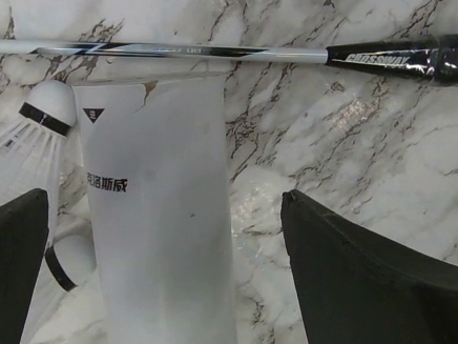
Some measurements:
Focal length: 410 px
If I poke the left side of the black racket grip, as seen in the image, does it move closer to the white tube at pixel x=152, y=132?
a: no
b: yes
Answer: a
If the wrist turned the camera away from the white tube, would it be turning left or right?
a: left
b: right
Answer: b
